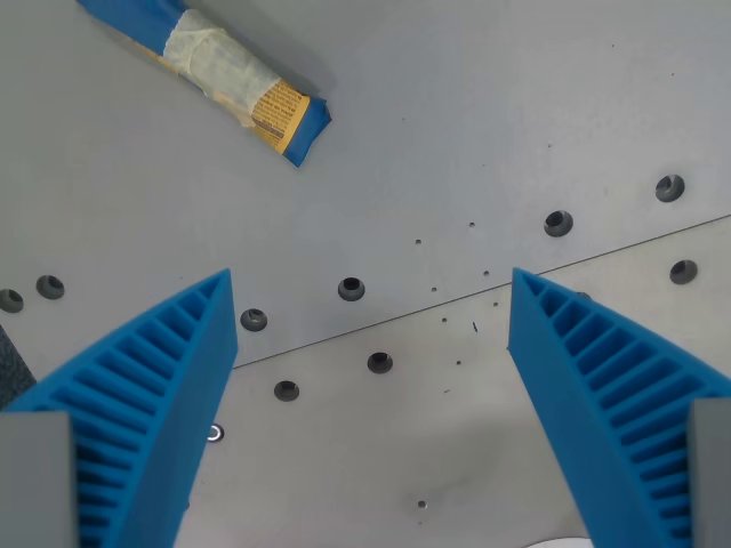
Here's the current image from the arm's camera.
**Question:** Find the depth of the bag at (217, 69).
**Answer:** It's 0.369 meters away.

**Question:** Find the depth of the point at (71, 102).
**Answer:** It's 0.405 meters away.

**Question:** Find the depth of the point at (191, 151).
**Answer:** It's 0.419 meters away.

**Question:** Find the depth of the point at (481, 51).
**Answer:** It's 0.398 meters away.

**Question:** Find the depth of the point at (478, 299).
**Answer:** It's 0.465 meters away.

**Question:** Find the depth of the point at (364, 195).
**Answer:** It's 0.434 meters away.

